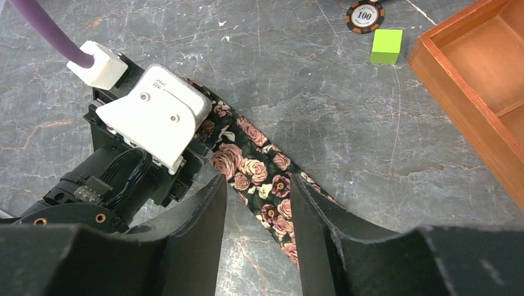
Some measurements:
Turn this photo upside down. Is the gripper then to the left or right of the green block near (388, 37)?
Right
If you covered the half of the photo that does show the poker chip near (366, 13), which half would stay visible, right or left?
Left
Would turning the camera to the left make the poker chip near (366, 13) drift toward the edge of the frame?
Yes
